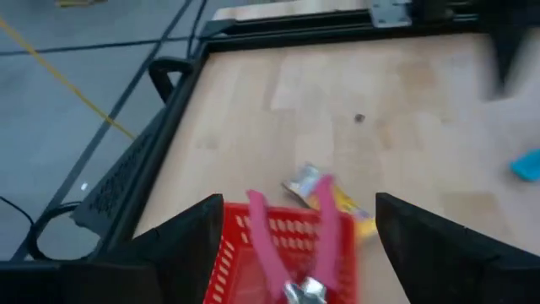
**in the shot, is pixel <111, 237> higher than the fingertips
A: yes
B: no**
B

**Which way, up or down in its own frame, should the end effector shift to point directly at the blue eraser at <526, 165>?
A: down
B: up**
A

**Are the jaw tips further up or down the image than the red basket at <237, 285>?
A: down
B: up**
B

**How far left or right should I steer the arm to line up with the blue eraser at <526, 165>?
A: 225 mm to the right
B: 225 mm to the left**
A

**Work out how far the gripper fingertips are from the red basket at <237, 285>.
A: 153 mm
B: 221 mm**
A

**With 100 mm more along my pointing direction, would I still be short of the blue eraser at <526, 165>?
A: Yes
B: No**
A

